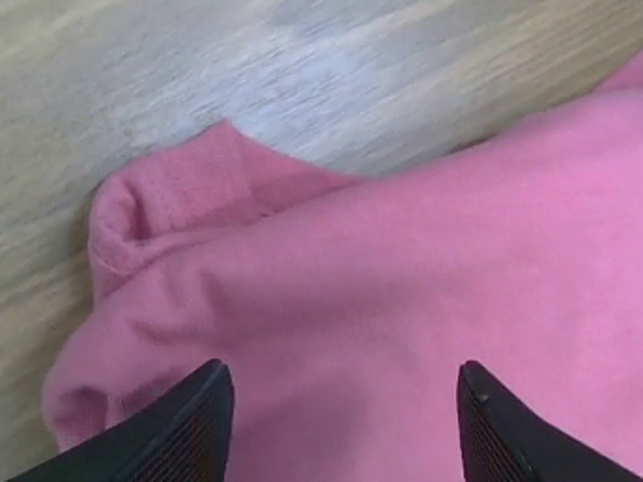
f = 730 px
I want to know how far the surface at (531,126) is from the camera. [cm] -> 21.1 cm
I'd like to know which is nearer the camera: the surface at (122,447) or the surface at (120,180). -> the surface at (122,447)
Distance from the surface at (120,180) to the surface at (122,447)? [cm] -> 8.9 cm
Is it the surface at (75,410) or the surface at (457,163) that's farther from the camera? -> the surface at (457,163)
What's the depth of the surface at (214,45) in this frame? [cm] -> 18.9 cm
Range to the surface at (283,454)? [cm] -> 18.0 cm
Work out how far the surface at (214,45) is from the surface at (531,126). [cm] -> 9.2 cm
